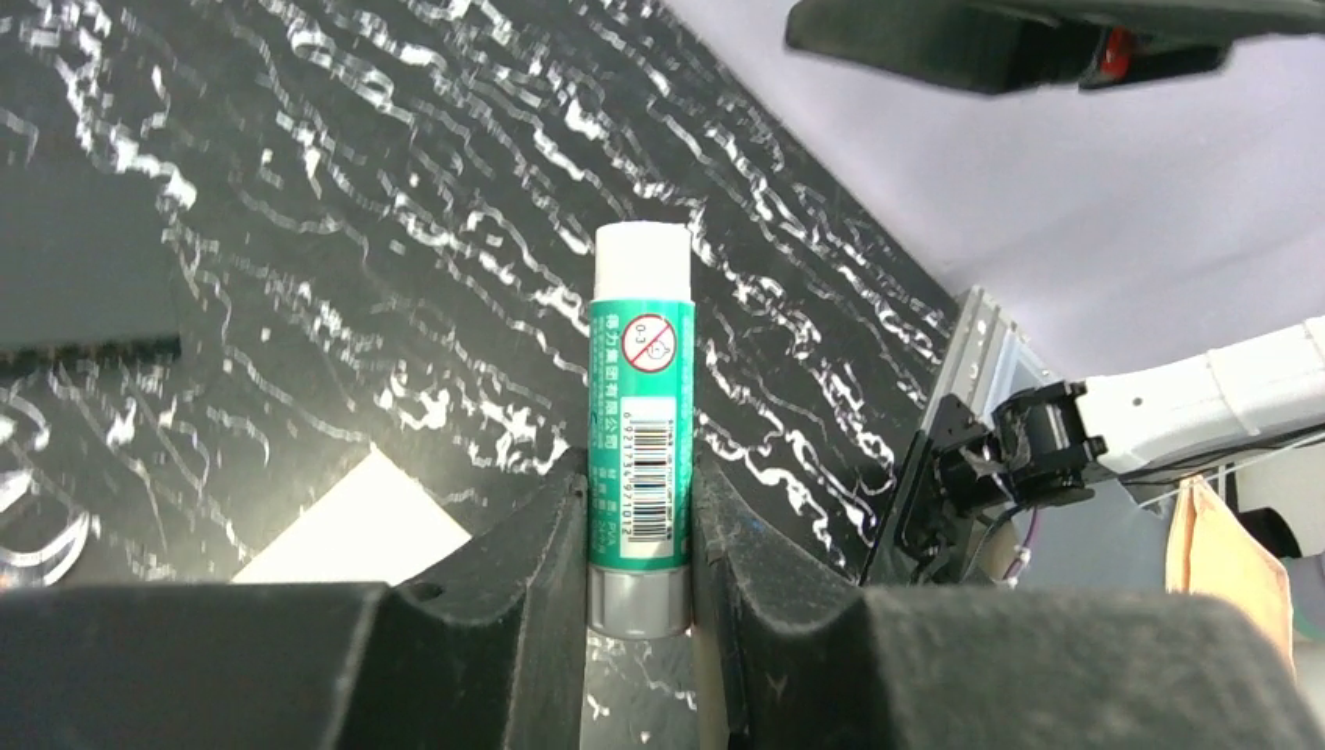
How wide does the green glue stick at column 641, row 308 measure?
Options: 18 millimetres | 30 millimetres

18 millimetres

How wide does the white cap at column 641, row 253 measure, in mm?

17 millimetres

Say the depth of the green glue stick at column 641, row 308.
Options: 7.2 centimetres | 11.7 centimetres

11.7 centimetres

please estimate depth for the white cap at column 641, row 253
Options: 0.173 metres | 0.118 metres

0.118 metres

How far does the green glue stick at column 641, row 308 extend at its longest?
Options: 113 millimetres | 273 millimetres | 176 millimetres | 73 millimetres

73 millimetres

